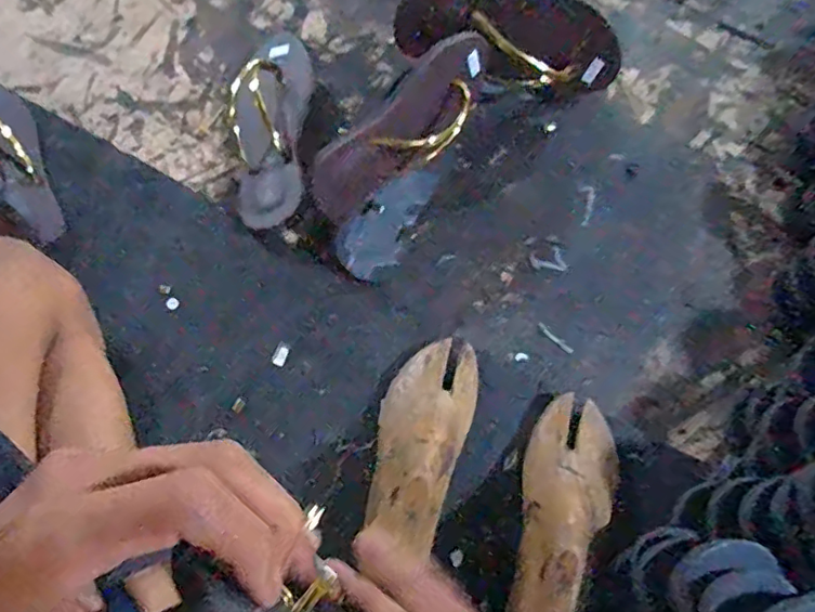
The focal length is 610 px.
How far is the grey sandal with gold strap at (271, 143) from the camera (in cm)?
64.8
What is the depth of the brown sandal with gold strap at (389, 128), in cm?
59.9
